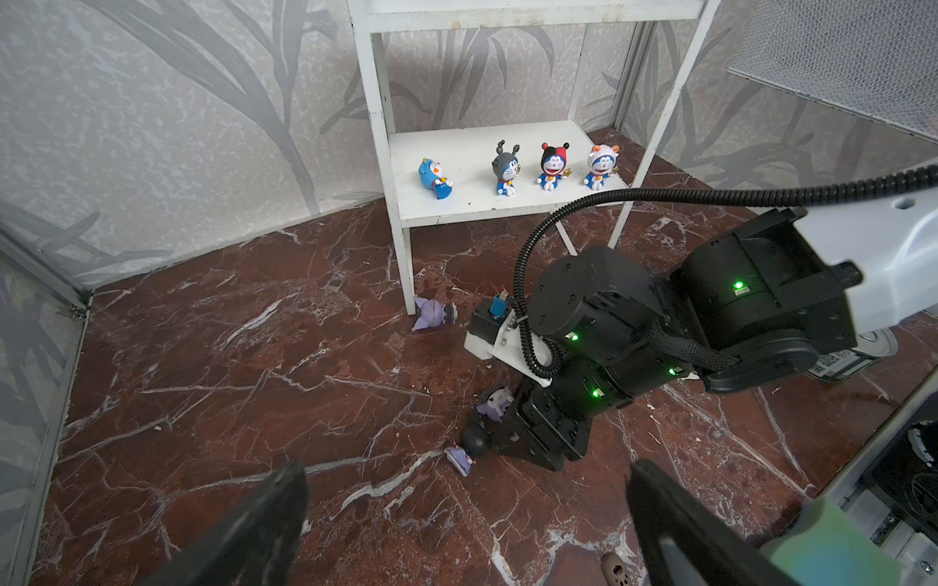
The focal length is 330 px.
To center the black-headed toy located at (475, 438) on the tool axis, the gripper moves 1.1 centimeters to the right and 20.1 centimeters down.
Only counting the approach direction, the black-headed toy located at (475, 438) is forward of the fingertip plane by 18.7 centimeters.
